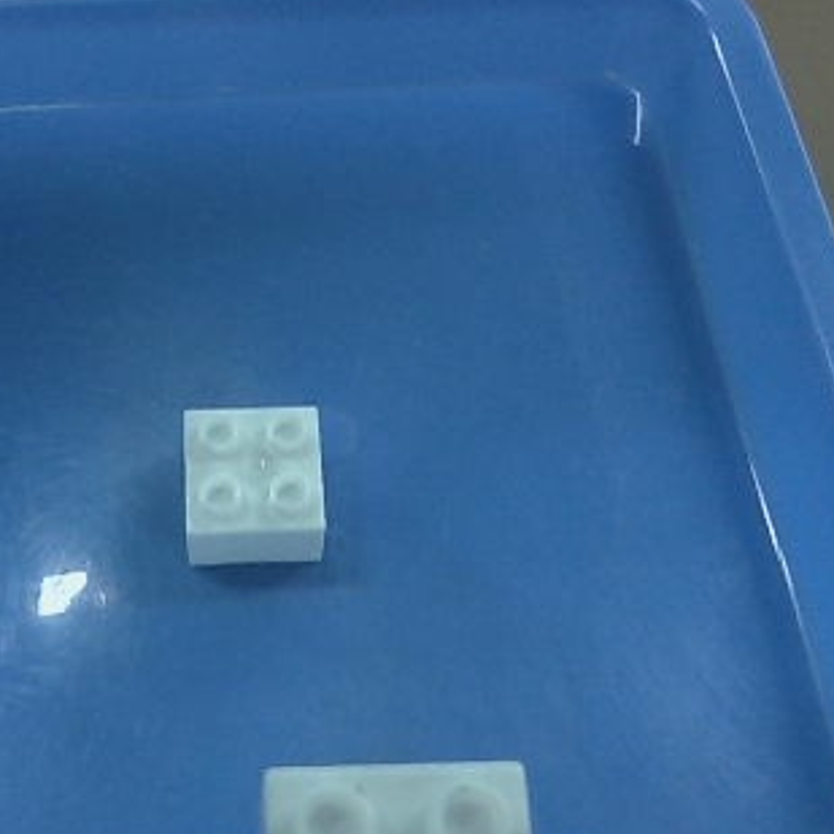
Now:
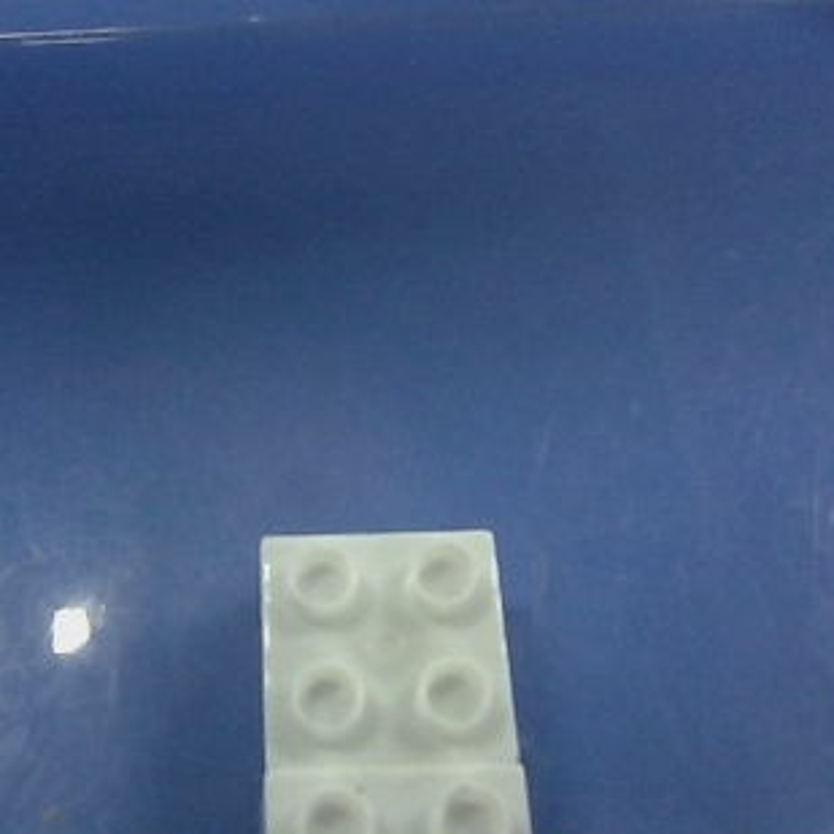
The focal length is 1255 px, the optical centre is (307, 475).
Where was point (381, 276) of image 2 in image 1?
[268, 261]
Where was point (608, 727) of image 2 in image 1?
[394, 522]
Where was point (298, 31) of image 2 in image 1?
[216, 100]
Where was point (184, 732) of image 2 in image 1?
[148, 527]
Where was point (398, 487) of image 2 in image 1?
[275, 388]
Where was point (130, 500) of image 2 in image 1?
[113, 397]
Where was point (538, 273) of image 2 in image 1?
[366, 259]
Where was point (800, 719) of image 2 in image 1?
[506, 517]
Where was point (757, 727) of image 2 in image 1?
[480, 521]
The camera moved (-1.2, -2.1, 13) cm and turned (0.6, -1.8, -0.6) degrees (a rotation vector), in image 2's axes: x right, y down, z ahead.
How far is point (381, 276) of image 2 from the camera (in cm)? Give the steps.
Match in image 1: (268, 261)
Lens distortion: small
Without the rotation = (268, 261) rotated by (-0.6, 1.8, 0.6) degrees = (310, 274)
Shift in x = 310 − 381 = -71 px
Pixels from centre = 310 − 307 = 3 px
Depth = (focal length × move right − pixels from centre × move ahead) / shift = (1255 × (-1.2) − 3 × 13) / (-71) = (-1506 − 39) / (-71) = -1545 / (-71) = 21.8 cm
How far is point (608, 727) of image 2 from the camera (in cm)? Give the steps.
Match in image 1: (394, 522)
Lens distortion: small
Without the rotation = (394, 522) rotated by (-0.6, 1.8, 0.6) degrees = (433, 536)
Shift in y = 536 − 727 = -191 px
Pixels from centre = 536 − 475 = 61 px
Depth = (focal length × move down − pixels from centre × move ahead) / shift = (1255 × (-2.1) − 61 × 13) / (-191) = (-2635.5 − 793) / (-191) = -3428.5 / (-191) = 18.0 cm
